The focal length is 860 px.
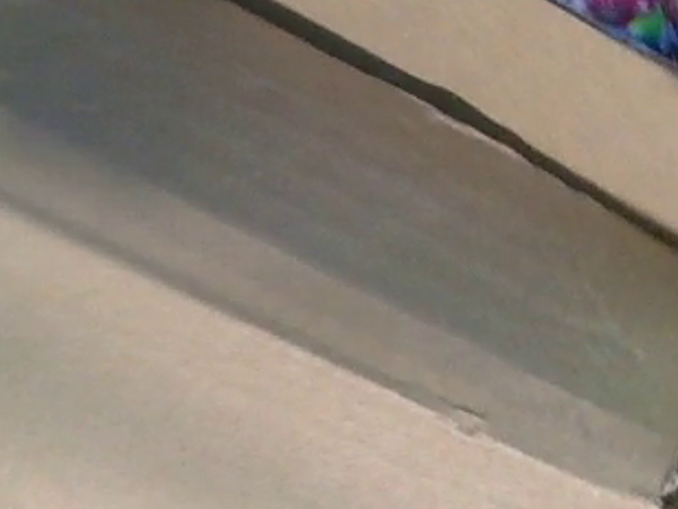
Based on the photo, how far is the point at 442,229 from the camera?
0.448 feet

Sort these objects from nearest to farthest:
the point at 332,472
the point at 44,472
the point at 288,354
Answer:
the point at 288,354
the point at 332,472
the point at 44,472

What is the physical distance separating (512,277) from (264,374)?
0.042 meters

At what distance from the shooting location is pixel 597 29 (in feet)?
0.410

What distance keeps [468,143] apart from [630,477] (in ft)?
0.196

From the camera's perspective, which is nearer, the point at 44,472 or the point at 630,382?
the point at 630,382

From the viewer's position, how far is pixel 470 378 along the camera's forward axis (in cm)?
12.9

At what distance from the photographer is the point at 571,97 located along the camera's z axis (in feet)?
0.445

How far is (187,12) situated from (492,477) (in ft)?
0.291

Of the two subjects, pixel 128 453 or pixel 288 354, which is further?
pixel 128 453

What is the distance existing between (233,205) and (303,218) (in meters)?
0.011

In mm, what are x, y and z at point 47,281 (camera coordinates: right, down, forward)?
(-44, 4, 129)

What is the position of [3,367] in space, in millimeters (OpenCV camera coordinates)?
(-60, 20, 152)

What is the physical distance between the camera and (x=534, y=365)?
0.132 meters

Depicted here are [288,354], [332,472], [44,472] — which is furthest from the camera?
[44,472]

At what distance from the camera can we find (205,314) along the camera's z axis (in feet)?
0.406

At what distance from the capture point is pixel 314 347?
12.4cm

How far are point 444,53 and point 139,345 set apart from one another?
0.067 metres

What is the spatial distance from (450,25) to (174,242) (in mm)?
53

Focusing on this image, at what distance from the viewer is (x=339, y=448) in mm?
141

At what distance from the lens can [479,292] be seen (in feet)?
0.439

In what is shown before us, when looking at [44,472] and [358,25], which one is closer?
[358,25]

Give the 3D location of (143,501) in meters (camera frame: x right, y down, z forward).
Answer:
(-0.041, 0.052, 0.179)
